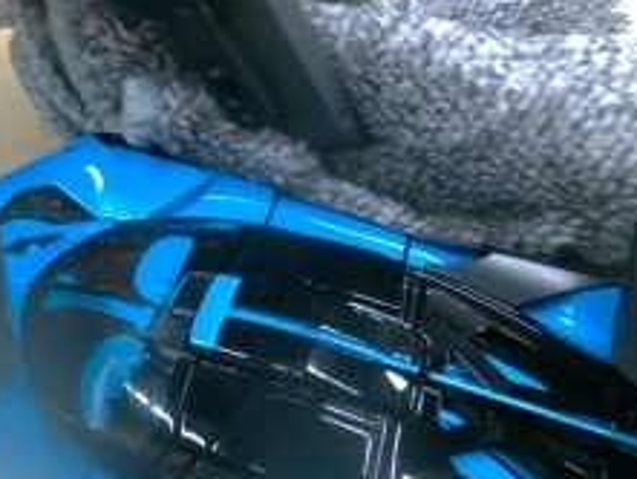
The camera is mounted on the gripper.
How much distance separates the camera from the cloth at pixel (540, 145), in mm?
100
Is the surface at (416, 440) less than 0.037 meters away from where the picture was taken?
no
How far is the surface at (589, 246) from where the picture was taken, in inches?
4.1
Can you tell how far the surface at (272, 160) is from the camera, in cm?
10.9
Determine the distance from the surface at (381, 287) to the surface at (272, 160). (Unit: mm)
29
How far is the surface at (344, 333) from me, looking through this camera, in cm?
9.0
